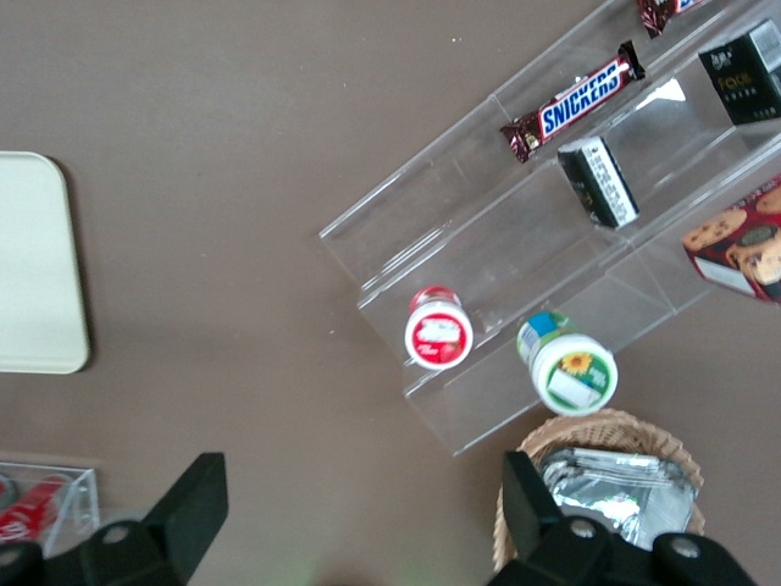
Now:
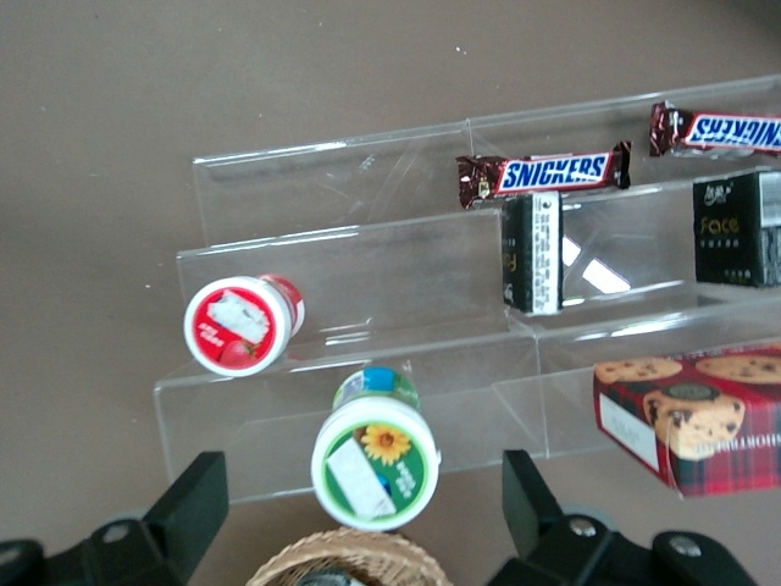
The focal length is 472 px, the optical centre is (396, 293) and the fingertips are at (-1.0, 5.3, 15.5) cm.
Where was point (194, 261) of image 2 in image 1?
[371, 306]
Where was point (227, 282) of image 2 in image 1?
[420, 315]
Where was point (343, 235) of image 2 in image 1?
[453, 234]
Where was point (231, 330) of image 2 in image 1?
[438, 341]
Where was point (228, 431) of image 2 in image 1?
[462, 397]
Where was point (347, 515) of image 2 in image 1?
[573, 410]
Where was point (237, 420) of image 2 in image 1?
[464, 388]
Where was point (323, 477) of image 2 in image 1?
[551, 398]
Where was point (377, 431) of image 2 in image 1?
[569, 358]
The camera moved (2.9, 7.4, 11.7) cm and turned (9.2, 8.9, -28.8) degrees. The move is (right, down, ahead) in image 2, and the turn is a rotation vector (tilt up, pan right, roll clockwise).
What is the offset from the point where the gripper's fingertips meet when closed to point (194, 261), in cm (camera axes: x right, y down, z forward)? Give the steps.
In image 1: (371, 306)
Lens distortion: small
Corrected for the turn = (371, 306) rotated by (-9.2, -8.9, 28.8) degrees = (276, 348)
Parallax in y = 348 - 261 = 87 px
Pixels from centre = 348 - 293 = 55 px
Depth = (focal length × move down - pixels from centre × move ahead) / parallax = (472 × 7.4 - 55 × 11.7) / 87 = (3492.8 - 643.5) / 87 = 2849.3 / 87 = 32.8 cm
Right of the camera = (x - centre x) × depth / focal length = (194 - 396) × 32.8 / 472 = -14.0 cm
Down from the camera = (y - centre y) × depth / focal length = (261 - 293) × 32.8 / 472 = -2.2 cm
Offset = (right, down, depth) - fingertips = (-14.0, -2.2, 32.8) - (-1.0, 5.3, 15.5) = (-13.0, -7.5, 17.3) cm
Between the fingers? no
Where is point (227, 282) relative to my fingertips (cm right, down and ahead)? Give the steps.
In image 1: (420, 315)
Lens distortion: small
Corrected for the turn = (420, 315) rotated by (-9.2, -8.9, 28.8) degrees = (316, 380)
Parallax in y = 380 - 282 = 98 px
Pixels from centre = 380 - 293 = 87 px
Depth = (focal length × move down - pixels from centre × move ahead) / parallax = (472 × 7.4 - 87 × 11.7) / 98 = (3492.8 - 1017.9) / 98 = 2474.9 / 98 = 25.3 cm
Right of the camera = (x - centre x) × depth / focal length = (227 - 396) × 25.3 / 472 = -9.1 cm
Down from the camera = (y - centre y) × depth / focal length = (282 - 293) × 25.3 / 472 = -0.6 cm
Offset = (right, down, depth) - fingertips = (-9.1, -0.6, 25.3) - (-1.0, 5.3, 15.5) = (-8.1, -5.9, 9.8) cm
Between the fingers? no
